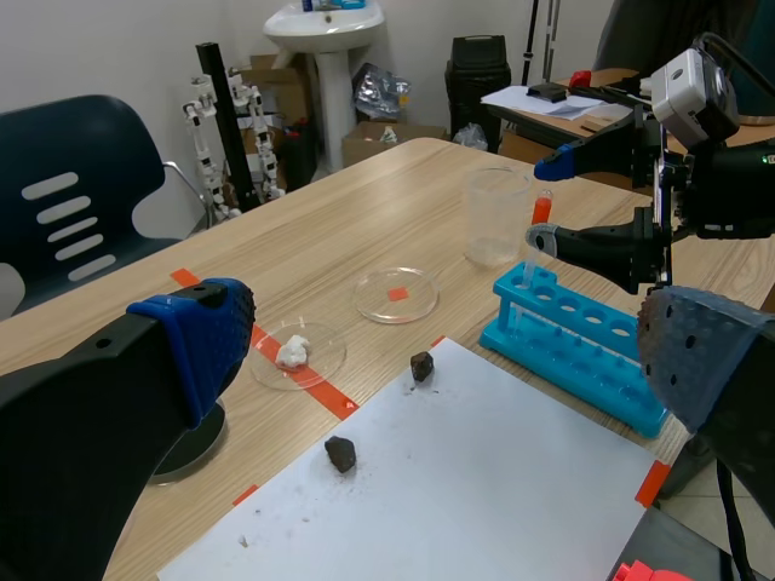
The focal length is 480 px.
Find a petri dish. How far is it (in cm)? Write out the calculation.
Location: (396, 295)
Endpoints: (354, 295), (437, 295)
Size in the image = 437 - 354 = 83 px
True size ≈ 9.1 cm
Distance = focal length * true size / size in the image = 480 * 9.1 / 83 = 52.6 cm
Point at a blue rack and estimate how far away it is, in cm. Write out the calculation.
Location: (583, 351)
Endpoints: (561, 386), (606, 305)
Size in the image = sqrt((606 - 561)^2 + (386 - 305)^2) = 93 px
True size ≈ 7.8 cm
Distance = focal length * true size / size in the image = 480 * 7.8 / 93 = 40.3 cm
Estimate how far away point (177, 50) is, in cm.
169.7
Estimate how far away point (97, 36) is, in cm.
138.4
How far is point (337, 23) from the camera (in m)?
2.12
